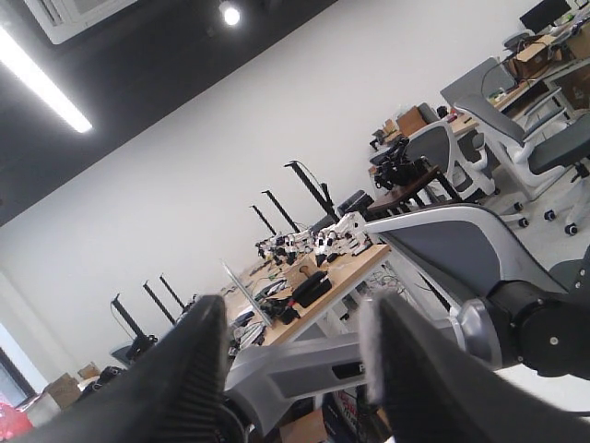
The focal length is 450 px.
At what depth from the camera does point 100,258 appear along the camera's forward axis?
17.058ft

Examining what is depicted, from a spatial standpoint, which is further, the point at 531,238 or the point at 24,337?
the point at 24,337

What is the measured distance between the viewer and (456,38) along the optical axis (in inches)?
221.37

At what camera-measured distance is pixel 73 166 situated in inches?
207.19

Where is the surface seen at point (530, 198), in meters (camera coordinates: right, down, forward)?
(1.795, -0.014, 3.493)

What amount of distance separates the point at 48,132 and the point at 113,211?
114.2 centimetres

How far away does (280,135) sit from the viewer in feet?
17.90

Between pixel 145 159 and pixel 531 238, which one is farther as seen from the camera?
pixel 145 159

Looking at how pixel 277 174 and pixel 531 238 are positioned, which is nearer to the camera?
pixel 531 238

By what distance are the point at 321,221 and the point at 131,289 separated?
231.3 centimetres

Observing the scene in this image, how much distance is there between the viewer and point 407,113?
5200mm

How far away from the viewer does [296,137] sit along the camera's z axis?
17.916ft

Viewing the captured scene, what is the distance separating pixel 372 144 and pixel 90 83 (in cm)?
326.5

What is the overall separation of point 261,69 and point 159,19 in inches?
49.31

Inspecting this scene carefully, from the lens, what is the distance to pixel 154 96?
538.5cm

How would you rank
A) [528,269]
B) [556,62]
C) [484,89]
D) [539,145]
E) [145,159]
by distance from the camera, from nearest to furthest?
[528,269] < [539,145] < [556,62] < [484,89] < [145,159]

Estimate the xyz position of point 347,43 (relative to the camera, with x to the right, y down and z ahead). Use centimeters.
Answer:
(62.2, -192.3, 556.3)

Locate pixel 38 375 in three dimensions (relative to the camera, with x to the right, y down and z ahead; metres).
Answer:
(-2.662, 1.797, 4.700)

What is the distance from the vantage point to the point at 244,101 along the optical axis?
17.966ft

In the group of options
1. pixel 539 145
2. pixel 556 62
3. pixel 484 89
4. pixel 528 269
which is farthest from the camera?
pixel 484 89

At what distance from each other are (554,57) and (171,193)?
402.6 cm

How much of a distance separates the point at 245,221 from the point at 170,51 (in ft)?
7.08

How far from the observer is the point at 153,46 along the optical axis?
511.0cm
